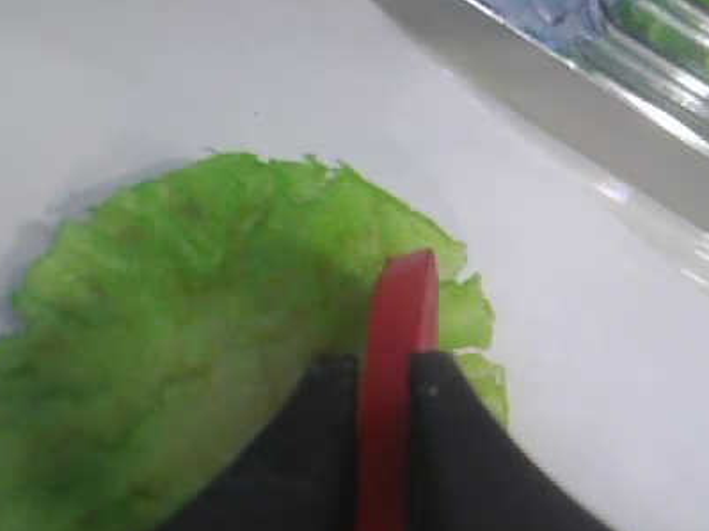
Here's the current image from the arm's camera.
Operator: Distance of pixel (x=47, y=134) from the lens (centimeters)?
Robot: Roughly 21.0 centimeters.
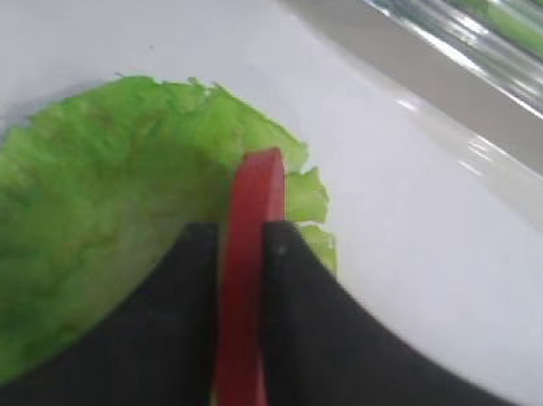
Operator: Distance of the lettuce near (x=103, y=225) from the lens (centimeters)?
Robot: Roughly 18.9 centimeters.
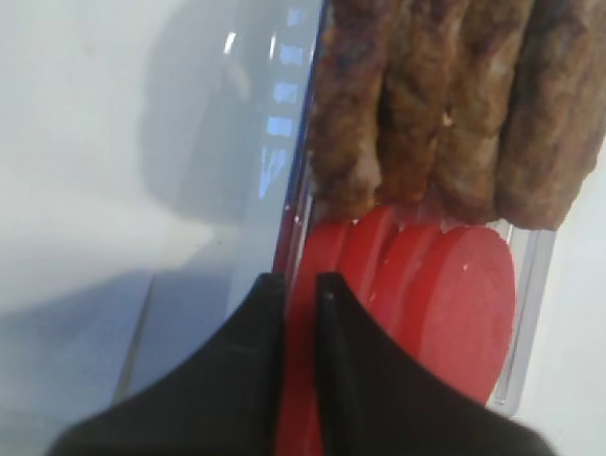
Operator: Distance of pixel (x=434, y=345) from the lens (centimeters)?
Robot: Roughly 16.0 centimeters.
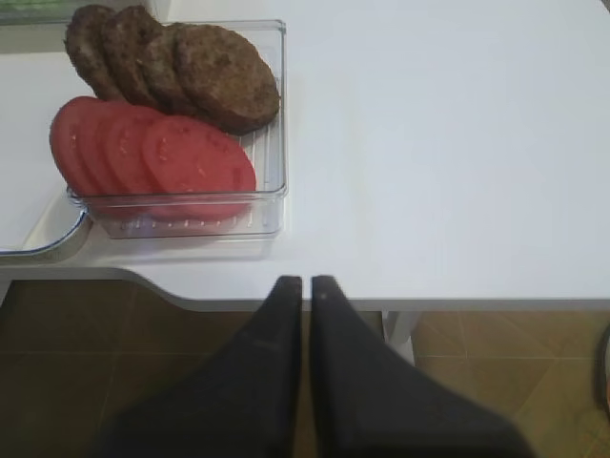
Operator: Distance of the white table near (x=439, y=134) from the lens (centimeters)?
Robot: Roughly 38.3 centimeters.
